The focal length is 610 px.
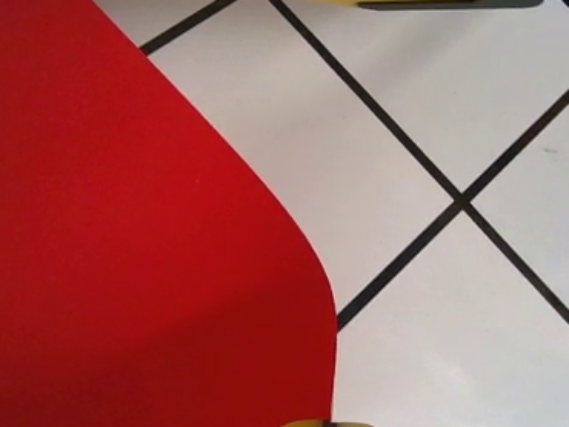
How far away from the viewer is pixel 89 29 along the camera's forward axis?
18.4cm

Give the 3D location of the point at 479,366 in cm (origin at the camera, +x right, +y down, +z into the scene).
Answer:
(5.9, 4.6, 17.9)

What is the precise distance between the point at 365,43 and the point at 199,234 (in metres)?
0.09

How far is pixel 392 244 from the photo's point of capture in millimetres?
186

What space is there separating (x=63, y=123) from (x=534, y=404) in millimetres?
160

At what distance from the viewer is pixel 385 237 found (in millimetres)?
186

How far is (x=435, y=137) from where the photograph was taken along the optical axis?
202 millimetres

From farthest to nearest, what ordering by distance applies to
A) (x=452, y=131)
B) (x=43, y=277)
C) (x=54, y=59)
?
(x=452, y=131) → (x=54, y=59) → (x=43, y=277)

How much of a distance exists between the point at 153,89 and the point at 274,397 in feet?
0.31

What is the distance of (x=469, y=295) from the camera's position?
0.19 metres

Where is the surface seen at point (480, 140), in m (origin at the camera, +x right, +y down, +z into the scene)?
(0.067, -0.025, 0.205)

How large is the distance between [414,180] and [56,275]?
0.360 feet

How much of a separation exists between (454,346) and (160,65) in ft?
0.41

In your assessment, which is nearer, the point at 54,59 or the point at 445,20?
the point at 54,59

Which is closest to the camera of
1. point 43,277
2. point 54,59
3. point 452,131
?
point 43,277

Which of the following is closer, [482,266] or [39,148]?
[39,148]

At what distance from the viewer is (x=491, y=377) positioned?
17.9 cm

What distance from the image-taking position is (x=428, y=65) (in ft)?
0.69

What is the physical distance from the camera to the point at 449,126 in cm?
20.4

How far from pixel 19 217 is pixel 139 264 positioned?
0.108 feet

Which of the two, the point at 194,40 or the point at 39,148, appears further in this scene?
the point at 194,40

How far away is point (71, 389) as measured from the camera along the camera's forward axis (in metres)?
0.15

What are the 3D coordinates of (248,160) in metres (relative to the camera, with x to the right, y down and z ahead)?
(-0.011, -0.016, 0.185)
